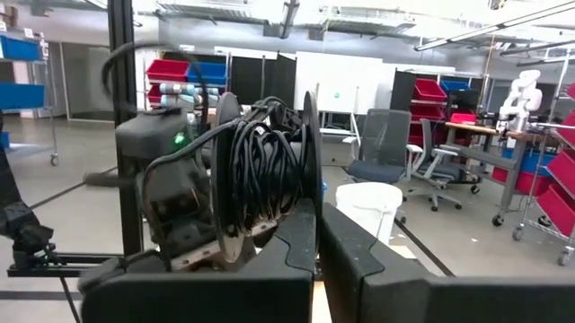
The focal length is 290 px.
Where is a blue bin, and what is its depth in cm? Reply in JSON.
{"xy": [19, 49], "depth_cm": 316.9}
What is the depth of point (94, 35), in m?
5.097
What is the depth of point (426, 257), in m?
2.321
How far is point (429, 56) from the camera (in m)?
5.406
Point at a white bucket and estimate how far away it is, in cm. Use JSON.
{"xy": [370, 201], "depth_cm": 183.0}
